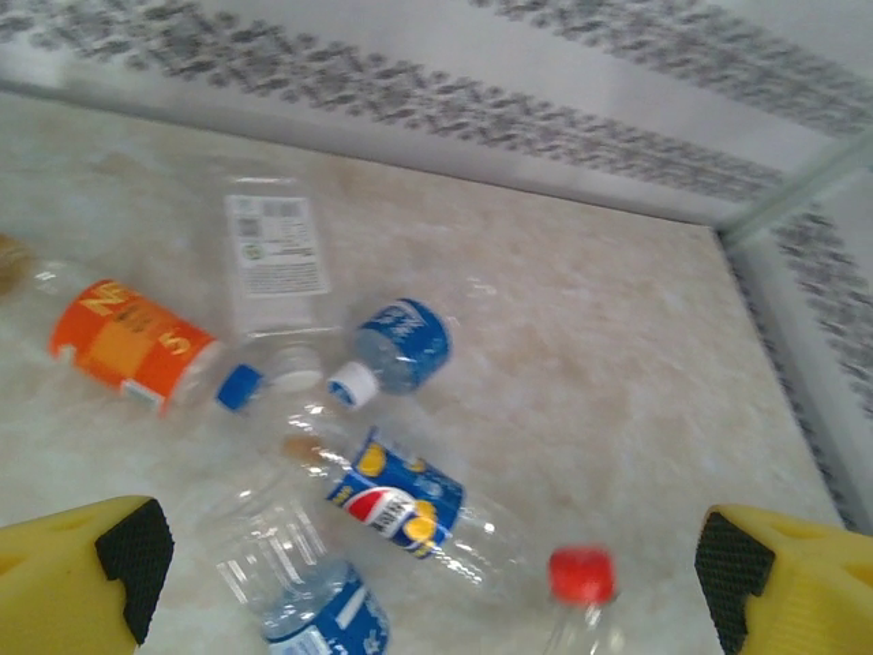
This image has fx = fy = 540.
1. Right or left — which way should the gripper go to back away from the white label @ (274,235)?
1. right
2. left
1
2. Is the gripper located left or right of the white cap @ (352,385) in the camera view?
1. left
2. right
2
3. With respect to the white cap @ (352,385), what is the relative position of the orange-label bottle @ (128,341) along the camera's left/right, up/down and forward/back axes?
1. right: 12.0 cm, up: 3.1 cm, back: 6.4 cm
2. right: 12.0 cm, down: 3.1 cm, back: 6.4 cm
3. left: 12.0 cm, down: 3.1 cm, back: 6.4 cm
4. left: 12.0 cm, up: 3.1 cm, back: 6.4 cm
4
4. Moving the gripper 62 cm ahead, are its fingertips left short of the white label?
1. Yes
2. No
2
